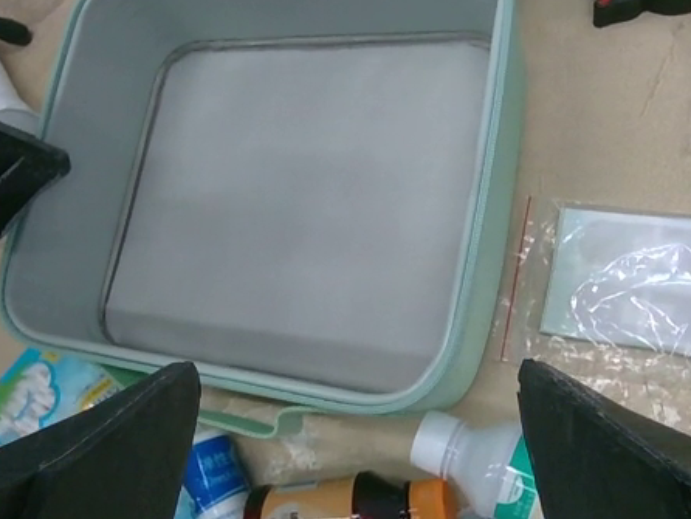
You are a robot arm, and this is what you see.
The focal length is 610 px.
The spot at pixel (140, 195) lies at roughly 0.41m from the camera.
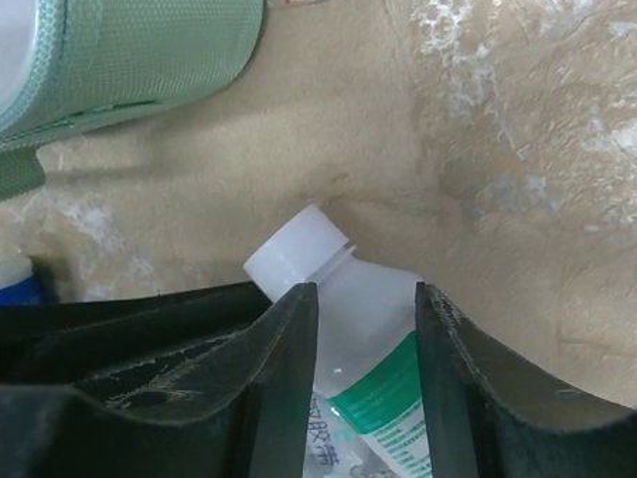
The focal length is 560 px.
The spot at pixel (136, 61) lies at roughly 0.13m from the camera.
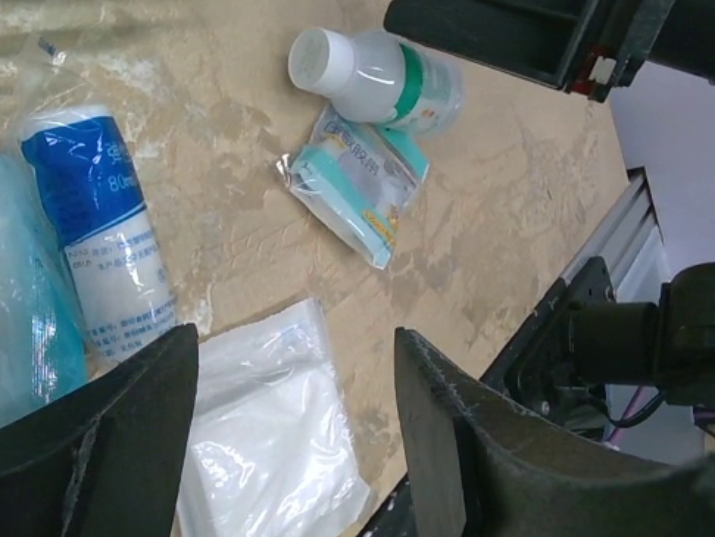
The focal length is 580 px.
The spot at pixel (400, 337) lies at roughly 0.14m from the camera.
